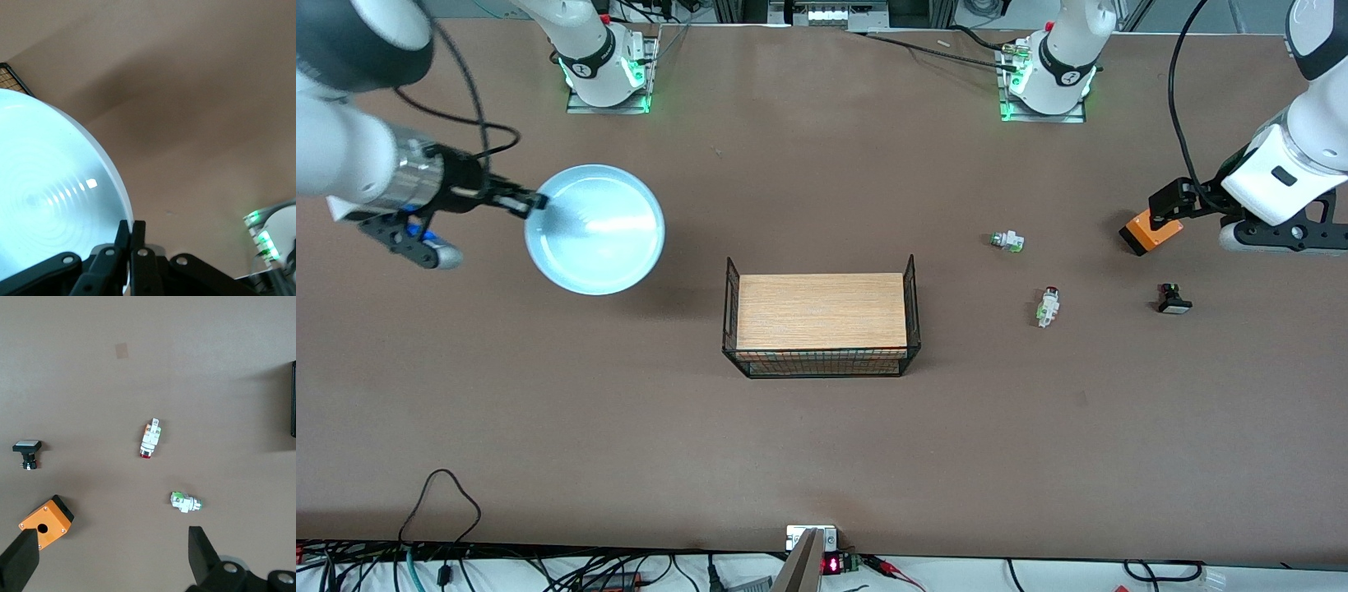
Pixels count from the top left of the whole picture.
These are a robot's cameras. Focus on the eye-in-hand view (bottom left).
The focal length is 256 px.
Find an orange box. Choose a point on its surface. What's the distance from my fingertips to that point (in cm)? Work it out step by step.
Where the fingertips would meet: at (114, 533), depth ~ 16.4 cm
Orange box: at (46, 521), depth ~ 52.0 cm
Forward = object depth - fingertip depth = 52.0 - 16.4 = 35.6 cm
Right of the fingertips ~ -16.2 cm
Down from the fingertips ~ 11.0 cm
Total distance = sqrt(forward**2 + right**2 + down**2) = sqrt(35.6**2 + (-16.2)**2 + 11.0**2) = 40.6 cm
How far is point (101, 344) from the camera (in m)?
0.52
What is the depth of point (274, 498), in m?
0.56
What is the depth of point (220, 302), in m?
0.49
